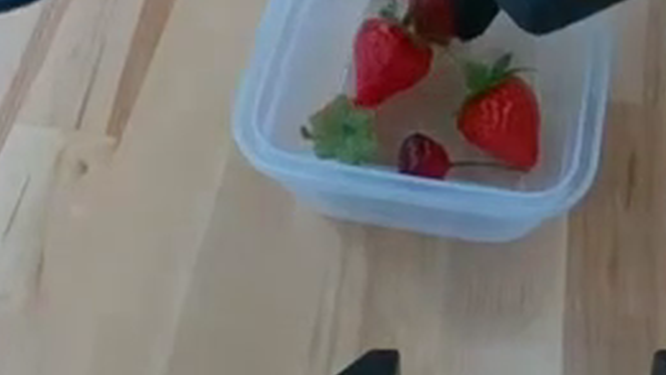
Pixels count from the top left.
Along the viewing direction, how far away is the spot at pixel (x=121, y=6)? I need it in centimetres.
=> around 37.4 centimetres
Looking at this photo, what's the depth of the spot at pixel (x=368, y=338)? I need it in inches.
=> around 11.2 inches
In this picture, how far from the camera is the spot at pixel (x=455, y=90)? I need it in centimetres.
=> around 33.5 centimetres
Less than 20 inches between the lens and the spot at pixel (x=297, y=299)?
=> yes
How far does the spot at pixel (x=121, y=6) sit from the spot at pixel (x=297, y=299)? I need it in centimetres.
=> around 15.9 centimetres
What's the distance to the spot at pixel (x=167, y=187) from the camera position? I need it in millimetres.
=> around 324 millimetres
